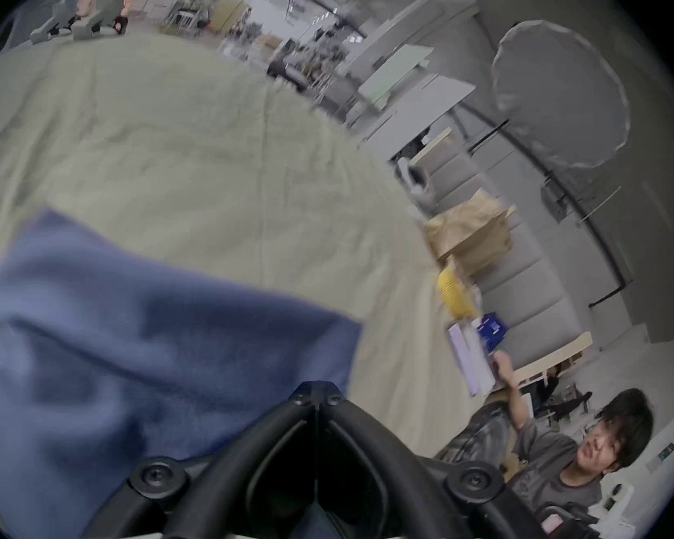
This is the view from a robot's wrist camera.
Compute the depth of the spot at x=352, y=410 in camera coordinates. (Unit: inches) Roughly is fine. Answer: 3in
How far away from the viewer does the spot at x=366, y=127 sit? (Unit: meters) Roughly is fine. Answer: 3.43m
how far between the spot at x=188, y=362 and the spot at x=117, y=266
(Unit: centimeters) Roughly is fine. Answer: 7cm
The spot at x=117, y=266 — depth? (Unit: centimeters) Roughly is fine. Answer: 10cm
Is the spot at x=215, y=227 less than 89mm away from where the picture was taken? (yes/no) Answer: no
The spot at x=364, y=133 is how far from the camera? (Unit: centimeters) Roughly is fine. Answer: 342cm
